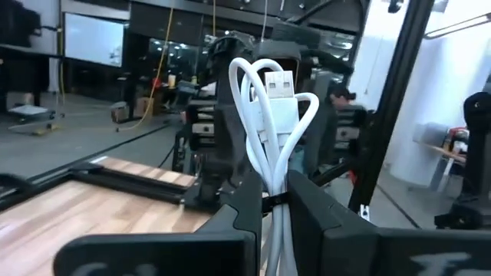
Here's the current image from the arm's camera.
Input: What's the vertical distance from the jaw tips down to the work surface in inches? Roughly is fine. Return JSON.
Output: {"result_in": 12}
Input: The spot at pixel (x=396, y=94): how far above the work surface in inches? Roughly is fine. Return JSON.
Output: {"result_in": 15}
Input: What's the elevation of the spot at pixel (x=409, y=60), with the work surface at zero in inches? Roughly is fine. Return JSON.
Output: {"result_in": 17}
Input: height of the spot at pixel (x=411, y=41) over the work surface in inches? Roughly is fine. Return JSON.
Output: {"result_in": 19}
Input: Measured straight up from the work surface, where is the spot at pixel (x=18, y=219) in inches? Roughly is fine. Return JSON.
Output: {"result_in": 0}
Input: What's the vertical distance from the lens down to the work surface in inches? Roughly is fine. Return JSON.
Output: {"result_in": 14}
